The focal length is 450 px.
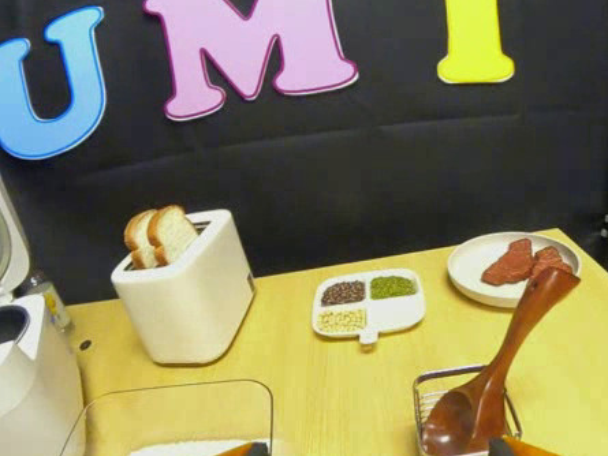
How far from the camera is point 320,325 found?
58.7 centimetres

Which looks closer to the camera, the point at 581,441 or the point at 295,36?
the point at 581,441

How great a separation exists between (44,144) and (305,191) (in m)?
0.55

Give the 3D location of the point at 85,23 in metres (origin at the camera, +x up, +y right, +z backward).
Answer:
(0.445, -0.436, -0.676)

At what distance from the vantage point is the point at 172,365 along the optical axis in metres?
0.58

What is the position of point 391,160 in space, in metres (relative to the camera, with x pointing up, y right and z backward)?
(0.149, 0.165, -0.822)

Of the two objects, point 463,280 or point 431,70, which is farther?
point 431,70

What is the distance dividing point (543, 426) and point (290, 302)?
0.44 metres

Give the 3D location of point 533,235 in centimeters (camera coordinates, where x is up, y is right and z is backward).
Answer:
(-1.0, 38.2, -66.1)

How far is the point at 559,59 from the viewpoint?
75.0cm

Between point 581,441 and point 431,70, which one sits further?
point 431,70

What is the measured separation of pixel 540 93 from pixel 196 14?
2.310ft

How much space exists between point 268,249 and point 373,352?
40.9cm

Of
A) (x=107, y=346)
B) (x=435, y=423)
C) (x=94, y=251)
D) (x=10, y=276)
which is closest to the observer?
(x=435, y=423)

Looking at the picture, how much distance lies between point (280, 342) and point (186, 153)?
43.8cm

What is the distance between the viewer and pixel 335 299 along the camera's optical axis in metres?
0.64

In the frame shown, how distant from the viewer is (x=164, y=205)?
827 millimetres

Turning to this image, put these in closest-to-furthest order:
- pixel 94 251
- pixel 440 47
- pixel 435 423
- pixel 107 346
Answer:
pixel 435 423 → pixel 107 346 → pixel 440 47 → pixel 94 251

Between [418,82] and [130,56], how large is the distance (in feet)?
1.79

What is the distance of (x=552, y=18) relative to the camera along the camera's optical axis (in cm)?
71.6

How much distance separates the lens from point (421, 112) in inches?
31.13

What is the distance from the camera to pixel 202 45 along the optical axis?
0.72 meters

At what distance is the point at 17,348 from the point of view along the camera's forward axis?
0.36 meters
